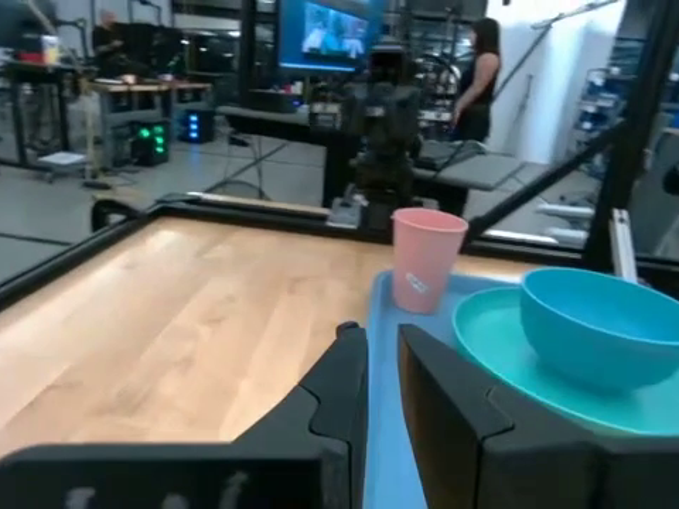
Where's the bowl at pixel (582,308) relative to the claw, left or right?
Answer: Right
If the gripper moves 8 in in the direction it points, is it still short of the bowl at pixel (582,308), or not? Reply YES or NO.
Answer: YES
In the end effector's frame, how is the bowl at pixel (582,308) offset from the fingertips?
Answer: Right 9.4 in, down 5.9 in, forward 12.8 in
